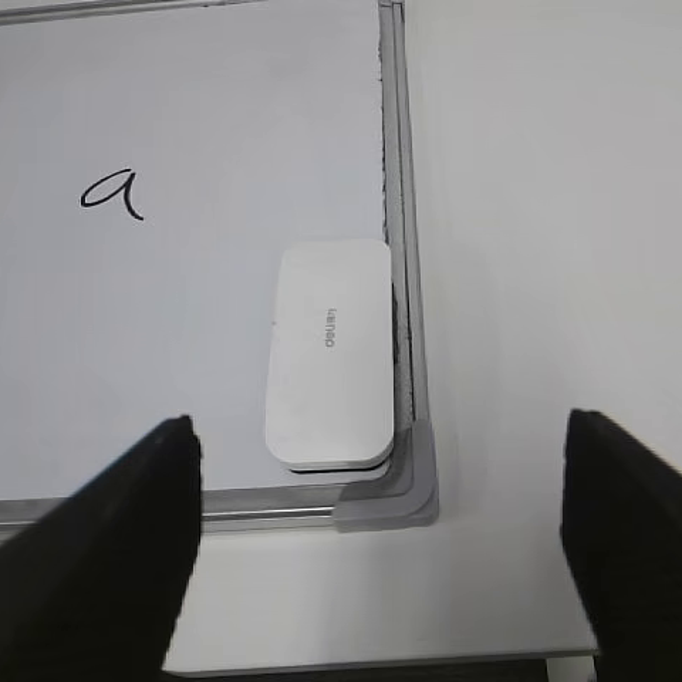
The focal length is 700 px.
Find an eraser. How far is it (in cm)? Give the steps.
Pixel: (331, 348)
Endpoints: (270, 355), (391, 355)
Size in the image = 391 − 270 = 121 px
True size ≈ 6.1 cm
Distance = focal length × true size ÷ size in the image = 700 × 6.1 ÷ 121 = 35.3 cm
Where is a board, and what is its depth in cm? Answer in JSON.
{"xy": [212, 313], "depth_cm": 39.8}
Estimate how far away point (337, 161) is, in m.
0.461
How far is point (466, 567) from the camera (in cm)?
31.0
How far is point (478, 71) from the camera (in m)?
0.515
